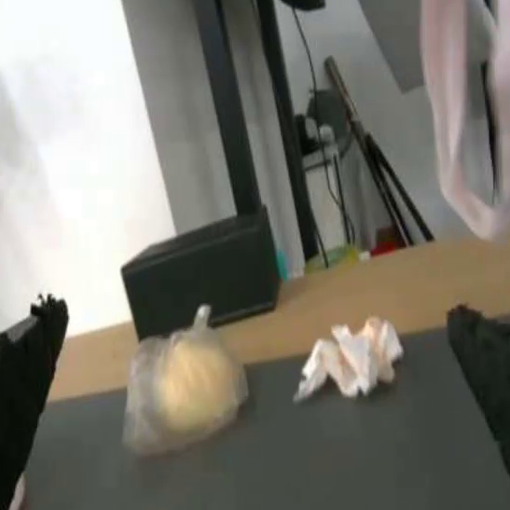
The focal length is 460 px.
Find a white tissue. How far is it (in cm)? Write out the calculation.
Location: (361, 359)
Endpoints: (302, 371), (402, 348)
Size in the image = sqrt((402 - 302)^2 + (371 - 348)^2) = 103 px
Physical size ≈ 8.4 cm
Distance from the camera = focal length * physical size / size in the image = 460 * 8.4 / 103 = 37.5 cm
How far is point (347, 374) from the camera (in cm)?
36.9
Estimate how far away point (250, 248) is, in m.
0.596
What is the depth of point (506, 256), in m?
0.519
